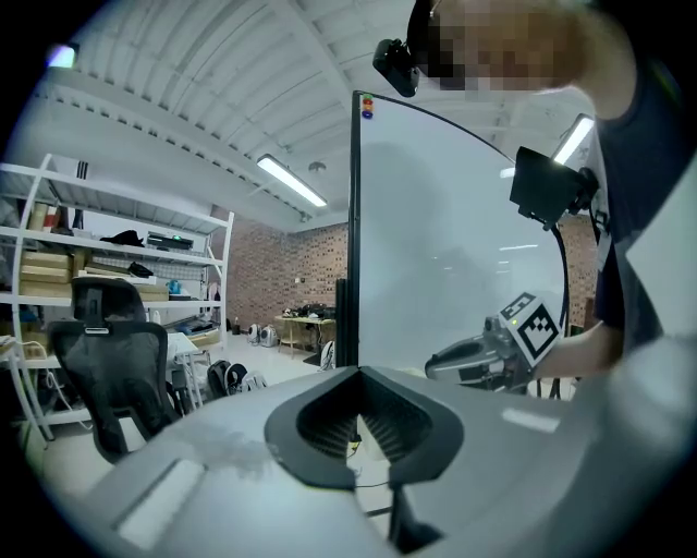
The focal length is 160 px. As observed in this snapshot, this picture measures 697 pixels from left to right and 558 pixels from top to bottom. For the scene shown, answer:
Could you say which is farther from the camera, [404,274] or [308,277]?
[308,277]

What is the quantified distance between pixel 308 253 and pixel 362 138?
3021 millimetres

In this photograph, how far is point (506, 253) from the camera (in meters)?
0.329

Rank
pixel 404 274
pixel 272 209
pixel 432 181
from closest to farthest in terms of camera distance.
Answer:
pixel 404 274 < pixel 432 181 < pixel 272 209

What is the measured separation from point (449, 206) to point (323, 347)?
2920 mm

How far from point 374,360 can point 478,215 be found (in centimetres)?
43.3

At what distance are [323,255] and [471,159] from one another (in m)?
2.841

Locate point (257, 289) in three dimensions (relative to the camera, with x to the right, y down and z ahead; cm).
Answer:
(-234.0, 14.3, 369.6)

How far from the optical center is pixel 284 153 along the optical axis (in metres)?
1.652

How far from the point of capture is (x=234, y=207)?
2113 mm

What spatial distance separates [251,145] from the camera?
4.720 ft

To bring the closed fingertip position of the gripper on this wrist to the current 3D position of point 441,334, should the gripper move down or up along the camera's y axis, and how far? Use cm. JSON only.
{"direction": "down", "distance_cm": 5.3}

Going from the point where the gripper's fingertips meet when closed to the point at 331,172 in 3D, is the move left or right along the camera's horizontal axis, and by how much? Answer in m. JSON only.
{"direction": "left", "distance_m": 0.319}

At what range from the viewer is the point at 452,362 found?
8.08 inches

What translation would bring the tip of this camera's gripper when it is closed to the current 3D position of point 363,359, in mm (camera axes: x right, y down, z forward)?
(9, 81, 167)

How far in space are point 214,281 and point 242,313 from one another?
152.4 cm

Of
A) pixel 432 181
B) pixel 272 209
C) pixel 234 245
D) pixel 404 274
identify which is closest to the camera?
pixel 404 274

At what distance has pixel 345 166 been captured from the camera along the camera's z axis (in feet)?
6.387

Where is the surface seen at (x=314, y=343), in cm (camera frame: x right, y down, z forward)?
(-72.5, 111.5, 290.0)

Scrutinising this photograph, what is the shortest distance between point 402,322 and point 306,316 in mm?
2645

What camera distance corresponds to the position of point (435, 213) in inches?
12.97

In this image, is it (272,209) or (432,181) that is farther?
(272,209)

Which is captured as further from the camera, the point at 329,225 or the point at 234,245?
the point at 234,245

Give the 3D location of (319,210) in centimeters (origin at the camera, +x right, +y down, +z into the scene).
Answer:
(-65.8, -141.1, 301.5)

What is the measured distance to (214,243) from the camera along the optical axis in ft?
13.263

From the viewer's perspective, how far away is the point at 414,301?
12.09 inches

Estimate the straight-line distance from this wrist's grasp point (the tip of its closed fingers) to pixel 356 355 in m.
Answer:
0.177
